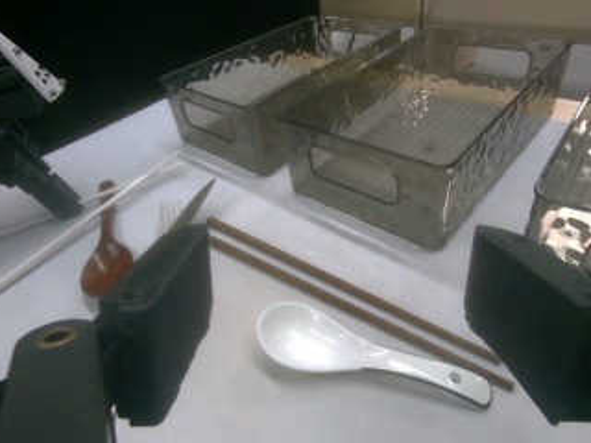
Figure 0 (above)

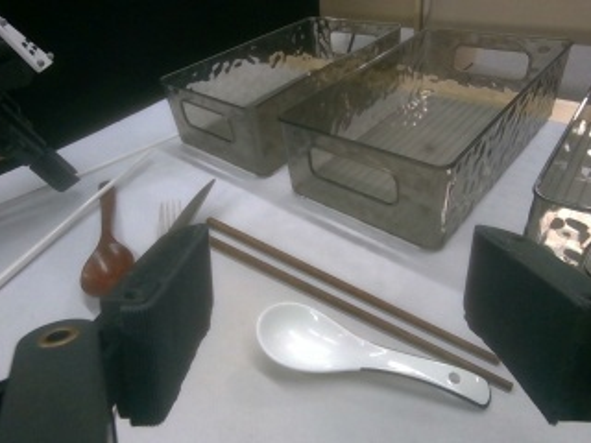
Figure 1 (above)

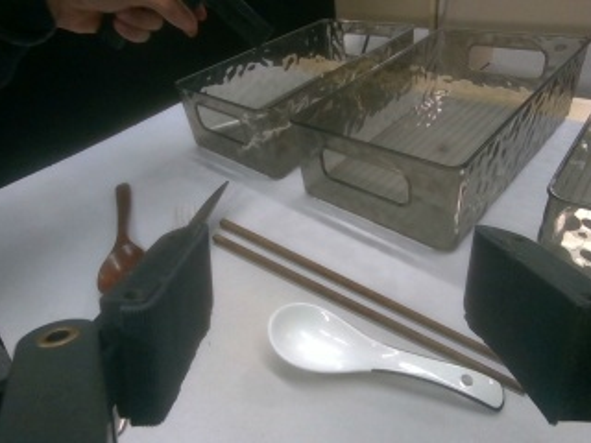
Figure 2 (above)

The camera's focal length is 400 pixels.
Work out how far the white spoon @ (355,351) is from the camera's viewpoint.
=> 23.8 cm, roughly.
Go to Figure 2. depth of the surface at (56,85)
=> Depth: 112.8 cm.
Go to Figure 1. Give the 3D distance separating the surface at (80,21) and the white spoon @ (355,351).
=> About 124.7 cm, straight-line.
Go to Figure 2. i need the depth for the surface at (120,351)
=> Close to 6.6 cm.
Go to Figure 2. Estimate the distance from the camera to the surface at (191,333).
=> Roughly 8.4 cm.
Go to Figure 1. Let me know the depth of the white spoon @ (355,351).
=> Depth: 23.5 cm.
